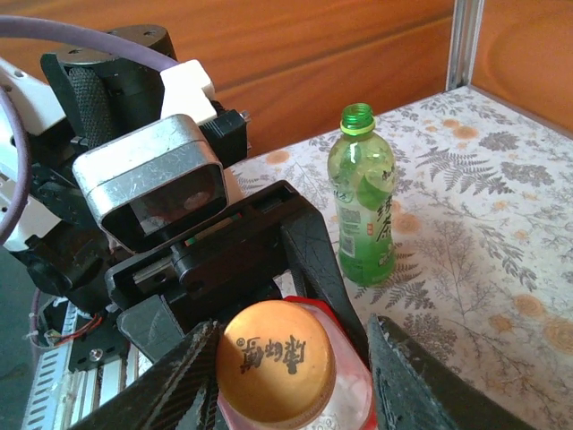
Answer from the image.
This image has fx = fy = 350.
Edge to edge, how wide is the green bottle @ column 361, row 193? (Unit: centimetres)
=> roughly 5.6 cm
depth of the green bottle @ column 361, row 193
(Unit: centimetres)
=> Looks like 32.7 cm.
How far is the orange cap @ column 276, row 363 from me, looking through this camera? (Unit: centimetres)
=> It's roughly 8.1 cm from the lens.
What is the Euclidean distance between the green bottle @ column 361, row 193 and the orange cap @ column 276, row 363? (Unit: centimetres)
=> Best guess: 26.2 cm.
